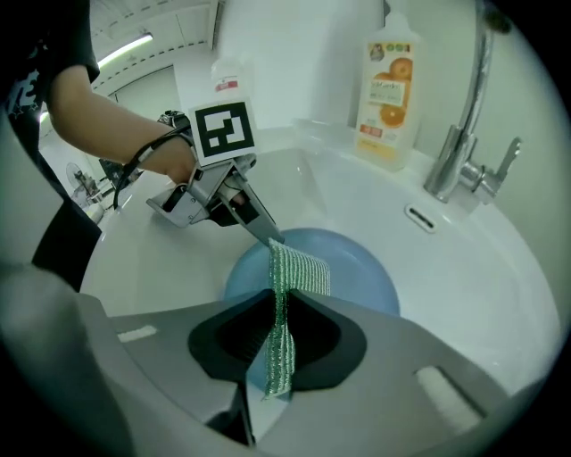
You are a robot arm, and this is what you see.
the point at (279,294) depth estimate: 10.5 cm.
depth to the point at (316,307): 7.4 cm.
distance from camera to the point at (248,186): 14.6 cm.
